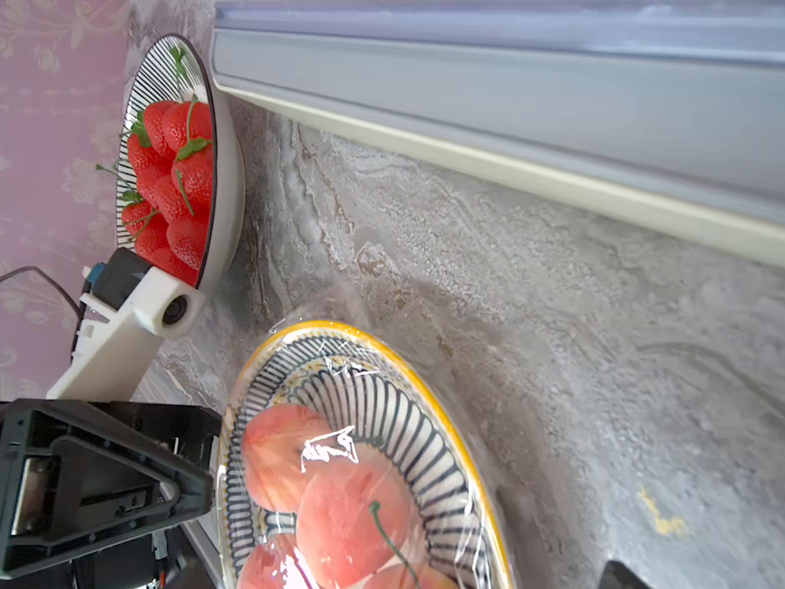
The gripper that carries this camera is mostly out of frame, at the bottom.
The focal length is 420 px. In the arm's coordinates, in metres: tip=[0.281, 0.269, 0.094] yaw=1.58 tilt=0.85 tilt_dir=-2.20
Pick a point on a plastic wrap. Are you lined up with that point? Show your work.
Plastic wrap: at (369, 577)
Where the gripper would land if lowered straight down: (553, 493)
Error right in the picture ≈ -0.057 m
Error up in the picture ≈ -0.034 m
Picture right, in the arm's axes = (cos(yaw), sin(yaw)) = (cos(1.58), sin(1.58)) = (-0.009, 1.000)
Picture up, in the arm's axes = (-sin(yaw), cos(yaw)) = (-1.000, -0.009)
Move = error right × picture right + error up × picture up = -0.057 × (-0.009, 1.000) + (-0.034) × (-1.000, -0.009) = (0.035, -0.057) m
Target = tip + move = (0.281, 0.269) + (0.035, -0.057) = (0.316, 0.212) m
Length of the move = √(0.035² + (-0.057)²) = 0.067 m
Lined up (within 0.02 m)? 0.067 ≥ 0.02, so no
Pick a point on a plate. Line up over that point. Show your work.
Plate: at (319, 364)
Where the gripper would land if lowered straight down: (553, 493)
Error right in the picture ≈ -0.116 m
Error up in the picture ≈ 0.042 m
Picture right, in the arm's axes = (cos(yaw), sin(yaw)) = (cos(1.58), sin(1.58)) = (-0.009, 1.000)
Picture up, in the arm's axes = (-sin(yaw), cos(yaw)) = (-1.000, -0.009)
Move = error right × picture right + error up × picture up = -0.116 × (-0.009, 1.000) + 0.042 × (-1.000, -0.009) = (-0.041, -0.116) m
Target = tip + move = (0.281, 0.269) + (-0.041, -0.116) = (0.240, 0.153) m
Length of the move = √((-0.041)² + (-0.116)²) = 0.123 m
Lined up before moving (within 0.02 m)? 0.123 ≥ 0.02, so no
